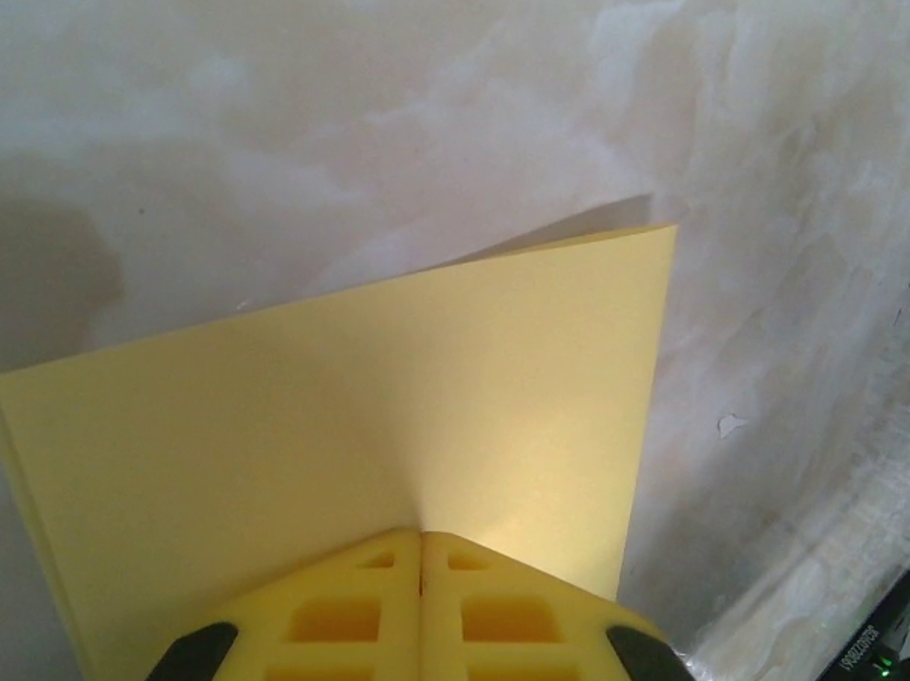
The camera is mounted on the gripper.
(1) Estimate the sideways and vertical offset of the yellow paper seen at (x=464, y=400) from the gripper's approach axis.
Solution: 0.6 centimetres to the right, 2.5 centimetres up.
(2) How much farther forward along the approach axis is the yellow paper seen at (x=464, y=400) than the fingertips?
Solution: 0.7 centimetres.
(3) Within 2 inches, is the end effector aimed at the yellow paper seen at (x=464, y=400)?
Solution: Yes.
